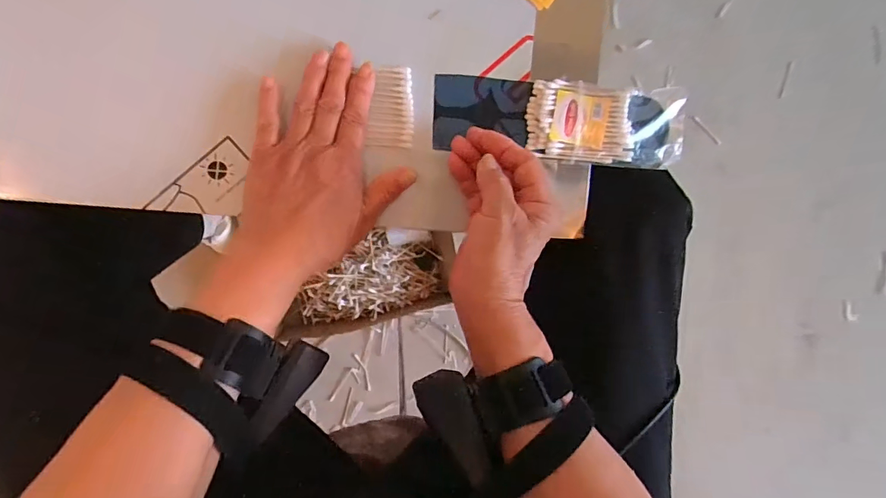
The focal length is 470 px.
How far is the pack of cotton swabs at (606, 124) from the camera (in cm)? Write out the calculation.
Endpoints: (524, 117), (682, 134)
Physical size: about 13.1 cm
Size in pixels = sqrt((682 - 524)^2 + (134 - 117)^2) = 159 px
Depth = focal length * physical size / size in pixels = 470 * 13.1 / 159 = 38.7 cm
